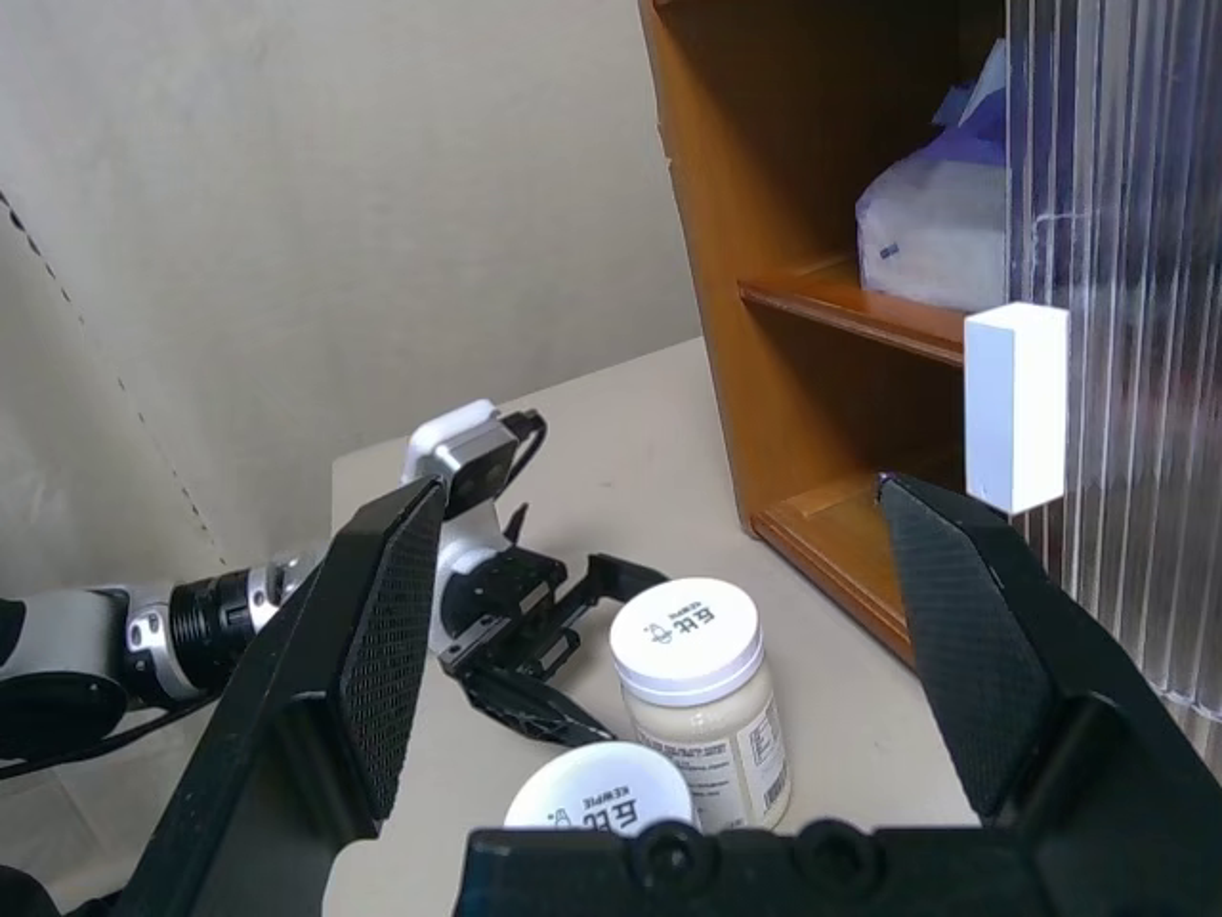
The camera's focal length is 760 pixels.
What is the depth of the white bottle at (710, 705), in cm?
25.3
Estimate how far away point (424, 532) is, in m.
0.100
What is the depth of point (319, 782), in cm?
7.1
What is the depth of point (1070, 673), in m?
0.069
